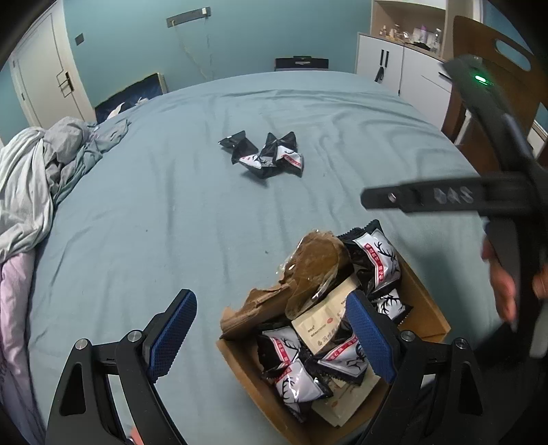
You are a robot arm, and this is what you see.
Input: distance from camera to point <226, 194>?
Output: 0.318 m.
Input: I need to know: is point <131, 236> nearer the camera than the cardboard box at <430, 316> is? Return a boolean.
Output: False
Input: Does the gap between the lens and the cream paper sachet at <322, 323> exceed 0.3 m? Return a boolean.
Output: False
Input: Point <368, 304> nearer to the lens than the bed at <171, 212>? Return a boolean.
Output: True
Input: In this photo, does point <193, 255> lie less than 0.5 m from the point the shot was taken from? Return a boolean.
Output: True
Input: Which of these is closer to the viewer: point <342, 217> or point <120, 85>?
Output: Point <342, 217>.
